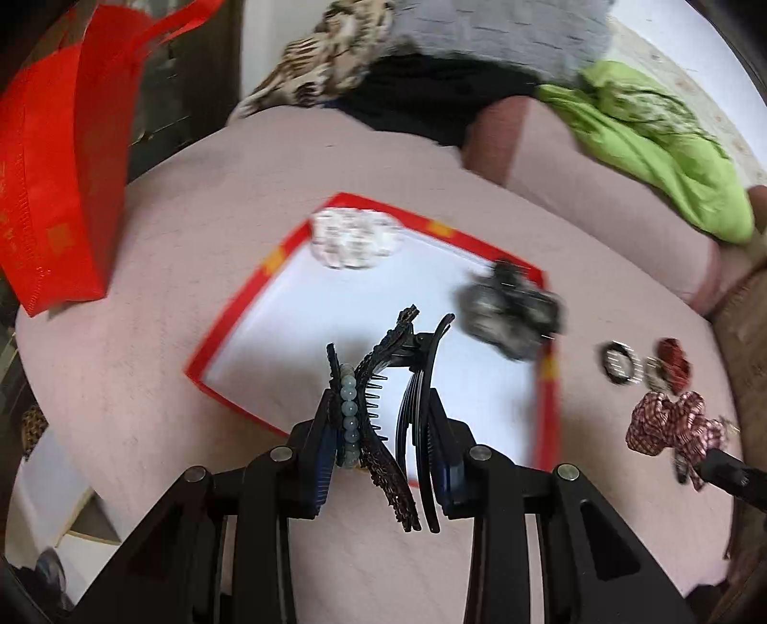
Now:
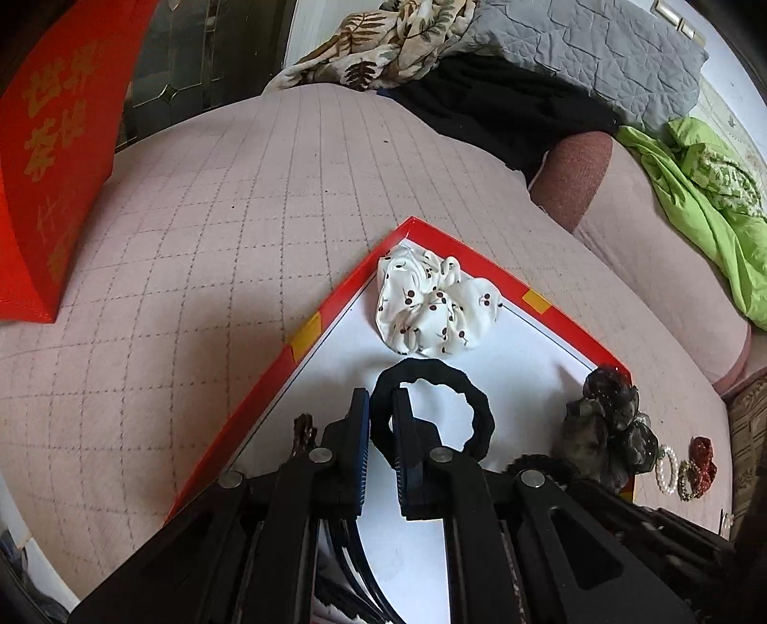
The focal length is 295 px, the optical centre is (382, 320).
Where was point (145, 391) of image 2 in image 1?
[177, 317]
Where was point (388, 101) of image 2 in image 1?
[330, 112]
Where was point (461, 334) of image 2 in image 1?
[368, 247]
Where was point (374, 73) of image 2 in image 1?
[316, 91]
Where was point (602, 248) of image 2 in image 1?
[535, 194]
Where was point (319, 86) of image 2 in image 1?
[273, 110]
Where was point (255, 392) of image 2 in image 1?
[245, 289]
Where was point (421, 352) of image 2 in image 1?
[348, 264]
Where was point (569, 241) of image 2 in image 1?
[497, 192]
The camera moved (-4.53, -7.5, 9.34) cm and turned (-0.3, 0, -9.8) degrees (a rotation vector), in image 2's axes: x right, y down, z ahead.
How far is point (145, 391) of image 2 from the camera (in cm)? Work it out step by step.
Same point in image 1: (177, 317)
Lens distortion: too large to triangulate
Depth by eye ≈ 12.2 cm
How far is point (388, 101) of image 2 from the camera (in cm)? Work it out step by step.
Same point in image 1: (330, 112)
Lens distortion: too large to triangulate
Depth by eye ≈ 46.9 cm
